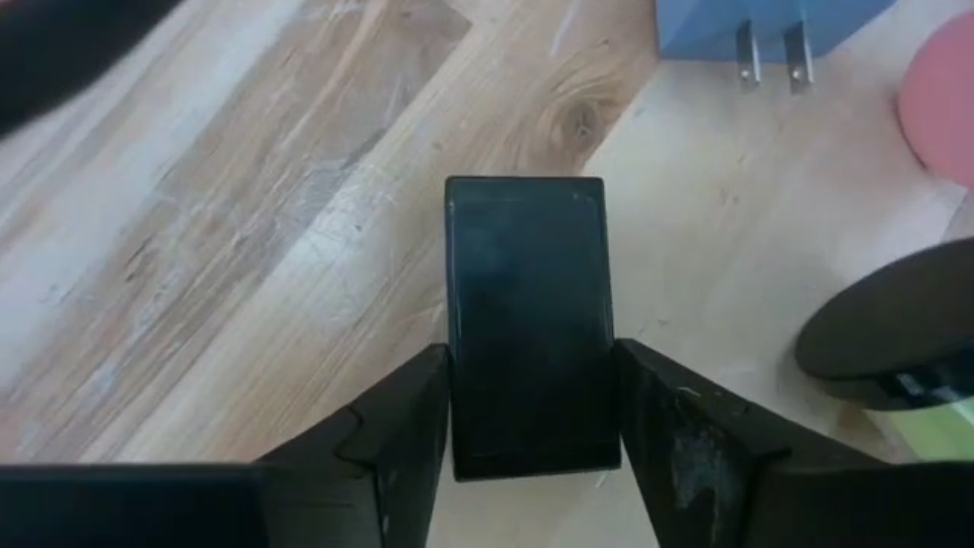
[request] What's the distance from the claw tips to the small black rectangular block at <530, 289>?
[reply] 0.018 m
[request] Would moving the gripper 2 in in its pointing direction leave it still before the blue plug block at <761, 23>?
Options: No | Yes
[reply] No
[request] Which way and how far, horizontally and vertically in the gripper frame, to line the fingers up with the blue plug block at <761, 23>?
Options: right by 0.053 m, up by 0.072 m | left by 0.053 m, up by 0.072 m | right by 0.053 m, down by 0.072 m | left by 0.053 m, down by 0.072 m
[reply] right by 0.053 m, up by 0.072 m
